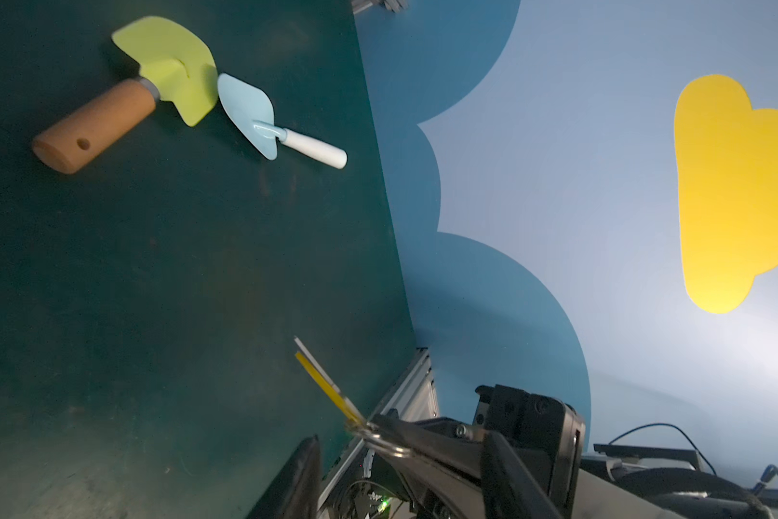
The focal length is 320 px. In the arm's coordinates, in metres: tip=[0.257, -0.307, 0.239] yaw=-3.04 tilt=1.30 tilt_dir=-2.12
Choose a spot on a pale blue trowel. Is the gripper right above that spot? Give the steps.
Pale blue trowel: pixel (246, 102)
Going straight down, the gripper lands at: (33, 437)
Offset right in the image ≈ 0.062 m
Offset up in the image ≈ 0.284 m
Image right, in the arm's axes = (cos(yaw), sin(yaw)) = (cos(-3.04), sin(-3.04)) = (-0.995, -0.101)
Image up, in the arm's axes = (-sin(yaw), cos(yaw)) = (0.101, -0.995)
Move = offset right × image right + offset up × image up = 0.062 × (-0.995, -0.101) + 0.284 × (0.101, -0.995) = (-0.033, -0.289) m
Goal = tip + move = (0.257, -0.307) + (-0.033, -0.289) = (0.224, -0.596) m
Length of the move = √((-0.033)² + (-0.289)²) = 0.291 m
Lined up (within 0.02 m)? 0.291 ≥ 0.02, so no
